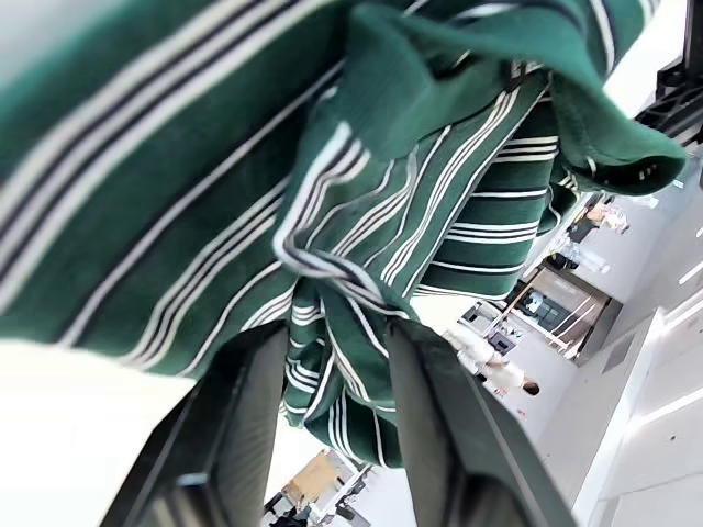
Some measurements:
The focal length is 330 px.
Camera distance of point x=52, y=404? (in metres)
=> 0.11 m
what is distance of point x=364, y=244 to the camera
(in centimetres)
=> 12 cm
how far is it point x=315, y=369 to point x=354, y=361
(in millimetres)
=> 38 mm
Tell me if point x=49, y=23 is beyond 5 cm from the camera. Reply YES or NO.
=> YES
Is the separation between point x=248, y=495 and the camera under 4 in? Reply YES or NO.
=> YES
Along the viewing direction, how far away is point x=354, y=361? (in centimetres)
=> 11 cm
